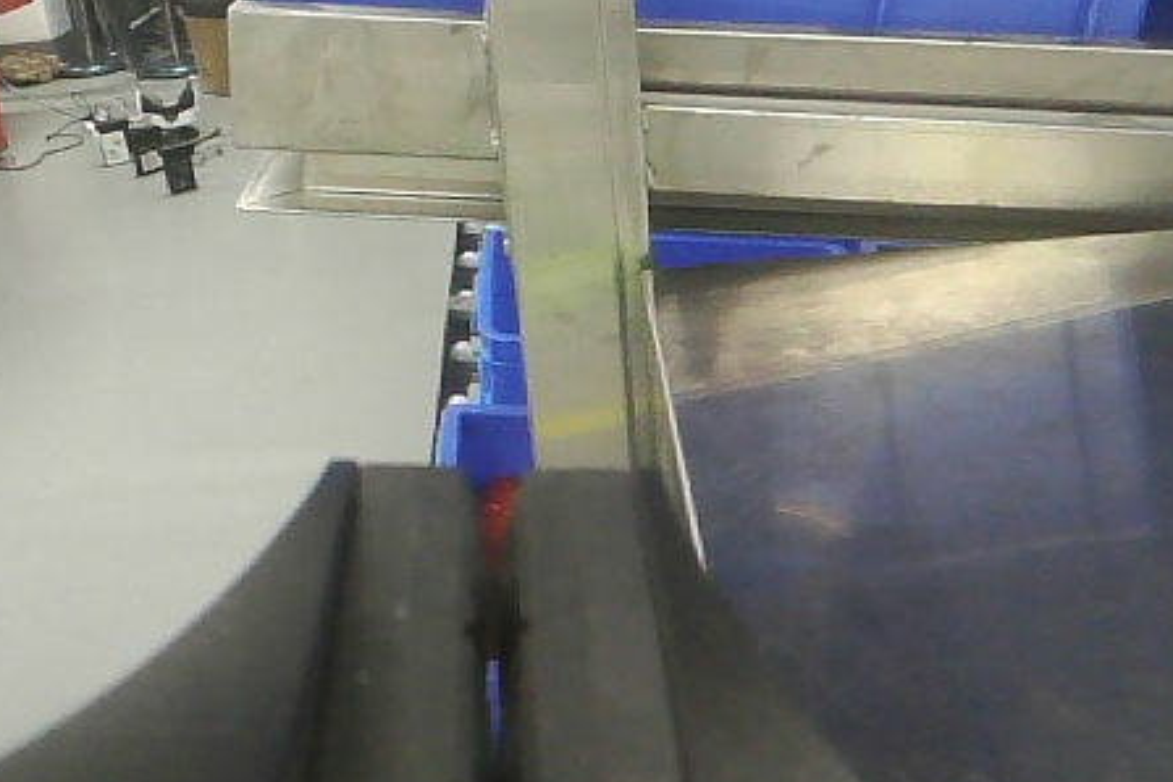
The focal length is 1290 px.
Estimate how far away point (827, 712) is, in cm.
30.6
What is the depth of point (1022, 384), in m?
0.458
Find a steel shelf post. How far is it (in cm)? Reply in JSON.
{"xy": [568, 77], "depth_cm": 56.6}
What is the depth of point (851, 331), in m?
0.509
